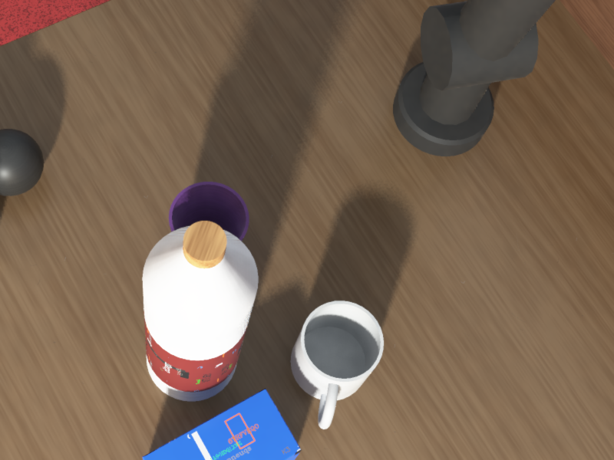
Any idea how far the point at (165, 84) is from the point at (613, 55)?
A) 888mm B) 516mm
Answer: B
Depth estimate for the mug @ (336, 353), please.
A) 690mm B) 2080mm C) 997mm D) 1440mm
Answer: C
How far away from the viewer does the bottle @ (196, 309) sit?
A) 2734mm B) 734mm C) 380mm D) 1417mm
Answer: B
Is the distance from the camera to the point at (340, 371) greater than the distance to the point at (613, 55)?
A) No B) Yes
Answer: A
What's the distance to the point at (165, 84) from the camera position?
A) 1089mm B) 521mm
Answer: A
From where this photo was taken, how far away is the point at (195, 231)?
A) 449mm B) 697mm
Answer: B
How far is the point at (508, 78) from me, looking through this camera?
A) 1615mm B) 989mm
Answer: B
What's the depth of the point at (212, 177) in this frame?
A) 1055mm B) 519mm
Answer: A
